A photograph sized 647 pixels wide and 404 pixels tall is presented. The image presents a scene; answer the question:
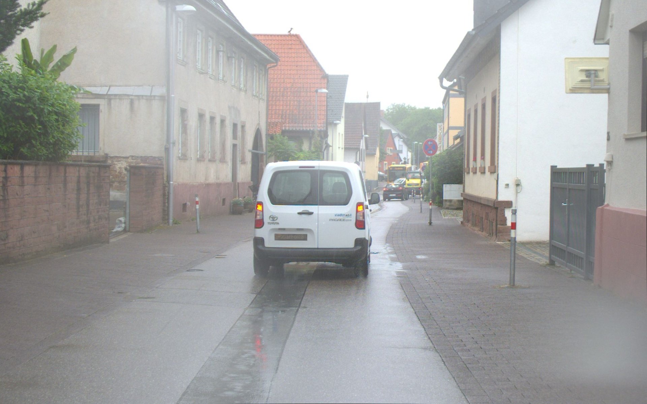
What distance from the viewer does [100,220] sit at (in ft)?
72.8

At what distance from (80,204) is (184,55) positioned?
43.5 ft

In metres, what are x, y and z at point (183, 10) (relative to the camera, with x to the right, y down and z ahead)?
(-3.96, -5.35, 33.18)

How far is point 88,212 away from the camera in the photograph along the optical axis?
21.3 meters

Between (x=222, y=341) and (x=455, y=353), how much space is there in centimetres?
224

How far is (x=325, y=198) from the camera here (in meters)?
17.1

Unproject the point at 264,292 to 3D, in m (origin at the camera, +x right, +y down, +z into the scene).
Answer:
(-0.85, 1.40, 17.18)

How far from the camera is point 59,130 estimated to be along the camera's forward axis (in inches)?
739

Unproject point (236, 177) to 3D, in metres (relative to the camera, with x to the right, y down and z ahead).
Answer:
(-3.20, -0.78, 43.63)

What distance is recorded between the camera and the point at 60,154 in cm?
1915

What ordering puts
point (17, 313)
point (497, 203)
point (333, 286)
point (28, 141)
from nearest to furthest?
point (17, 313), point (333, 286), point (28, 141), point (497, 203)

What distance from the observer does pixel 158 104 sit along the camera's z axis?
3354 centimetres

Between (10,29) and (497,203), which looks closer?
(10,29)

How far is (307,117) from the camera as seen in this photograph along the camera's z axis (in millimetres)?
65194

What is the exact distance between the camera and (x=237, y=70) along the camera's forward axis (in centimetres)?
4385

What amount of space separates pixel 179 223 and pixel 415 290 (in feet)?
59.3

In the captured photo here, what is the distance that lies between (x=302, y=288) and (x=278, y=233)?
2.91 ft

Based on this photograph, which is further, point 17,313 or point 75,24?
point 75,24

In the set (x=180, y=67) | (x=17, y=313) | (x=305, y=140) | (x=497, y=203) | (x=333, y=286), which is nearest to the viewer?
(x=17, y=313)

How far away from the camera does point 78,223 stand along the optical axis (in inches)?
808

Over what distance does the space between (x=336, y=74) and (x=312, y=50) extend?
2427mm

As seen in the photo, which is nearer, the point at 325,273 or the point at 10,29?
the point at 10,29

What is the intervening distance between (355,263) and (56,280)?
4.65m
